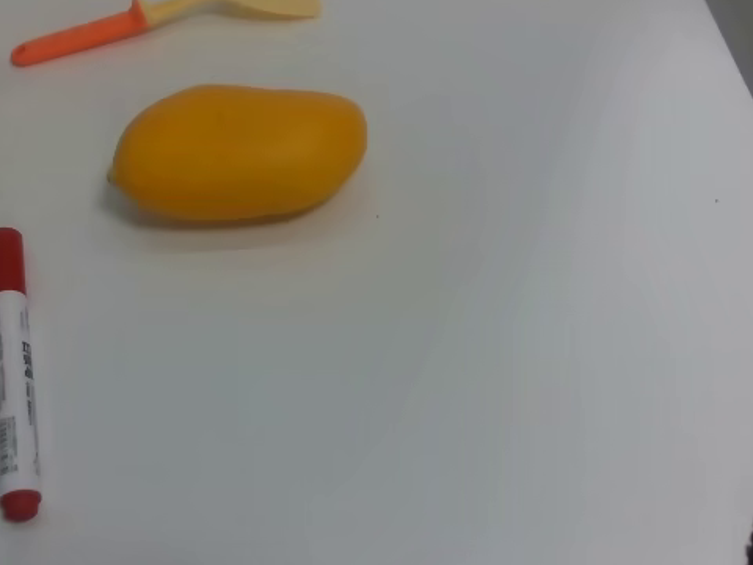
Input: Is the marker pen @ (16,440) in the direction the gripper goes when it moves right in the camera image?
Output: no
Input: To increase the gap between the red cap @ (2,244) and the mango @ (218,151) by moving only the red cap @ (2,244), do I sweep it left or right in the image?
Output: left
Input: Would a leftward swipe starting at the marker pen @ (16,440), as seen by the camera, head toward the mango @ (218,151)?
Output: no
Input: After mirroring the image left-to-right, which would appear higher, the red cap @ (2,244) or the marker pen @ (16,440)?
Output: the red cap
